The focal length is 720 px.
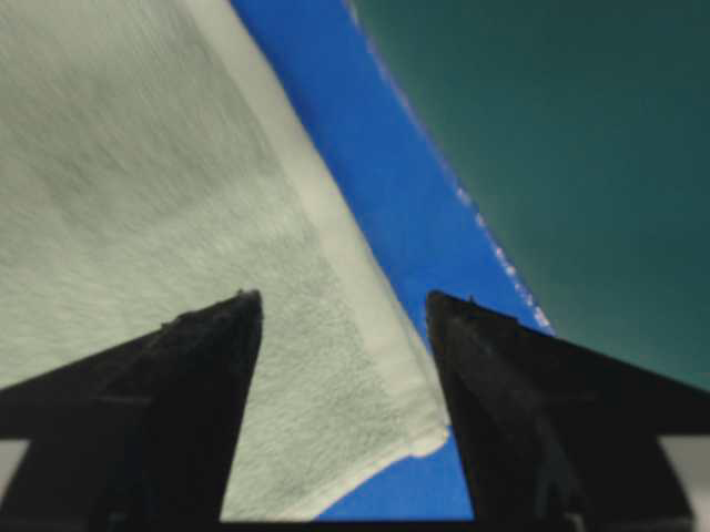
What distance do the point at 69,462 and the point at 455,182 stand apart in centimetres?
25.8

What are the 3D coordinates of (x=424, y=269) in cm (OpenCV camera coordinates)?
(3.2, -0.3, 31.2)

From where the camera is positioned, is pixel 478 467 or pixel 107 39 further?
pixel 107 39

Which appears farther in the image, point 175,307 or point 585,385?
point 175,307

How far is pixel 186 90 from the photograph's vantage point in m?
0.287

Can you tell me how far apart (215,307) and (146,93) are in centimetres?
17.5

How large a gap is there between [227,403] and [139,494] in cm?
4.2

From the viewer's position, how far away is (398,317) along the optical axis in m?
0.305

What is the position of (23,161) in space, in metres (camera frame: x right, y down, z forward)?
(-0.122, -0.043, 0.270)

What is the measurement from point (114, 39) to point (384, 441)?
0.194 m

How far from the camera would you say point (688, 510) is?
77mm

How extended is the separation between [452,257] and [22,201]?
0.572ft

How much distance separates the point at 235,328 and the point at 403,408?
7.26 inches

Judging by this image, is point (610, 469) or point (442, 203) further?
point (442, 203)

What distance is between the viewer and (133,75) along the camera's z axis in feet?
0.925

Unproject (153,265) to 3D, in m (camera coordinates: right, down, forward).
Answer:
(-0.076, -0.004, 0.279)

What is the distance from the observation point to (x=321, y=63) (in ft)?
1.009

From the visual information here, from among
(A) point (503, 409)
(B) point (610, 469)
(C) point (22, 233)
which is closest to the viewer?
(B) point (610, 469)

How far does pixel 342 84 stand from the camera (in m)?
0.309

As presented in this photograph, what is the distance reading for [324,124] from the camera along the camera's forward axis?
30.6 cm

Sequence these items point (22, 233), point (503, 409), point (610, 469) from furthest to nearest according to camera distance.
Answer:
1. point (22, 233)
2. point (503, 409)
3. point (610, 469)

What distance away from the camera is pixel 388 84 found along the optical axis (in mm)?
314

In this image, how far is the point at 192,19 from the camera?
0.289 metres
